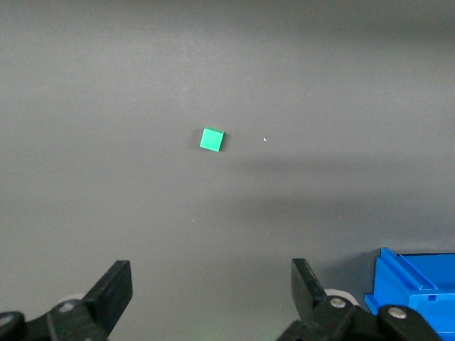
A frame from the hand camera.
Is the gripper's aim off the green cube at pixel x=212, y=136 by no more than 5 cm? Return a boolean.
False
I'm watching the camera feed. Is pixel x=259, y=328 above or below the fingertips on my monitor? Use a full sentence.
Pixel x=259, y=328 appears below the fingertips in the photo.
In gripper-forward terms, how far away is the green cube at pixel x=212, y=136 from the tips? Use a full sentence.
Looking down the gripper's axis, the fingertips are behind the green cube at pixel x=212, y=136 by 352 mm.
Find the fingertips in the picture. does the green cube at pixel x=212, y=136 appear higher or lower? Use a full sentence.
The green cube at pixel x=212, y=136 is higher in the picture.
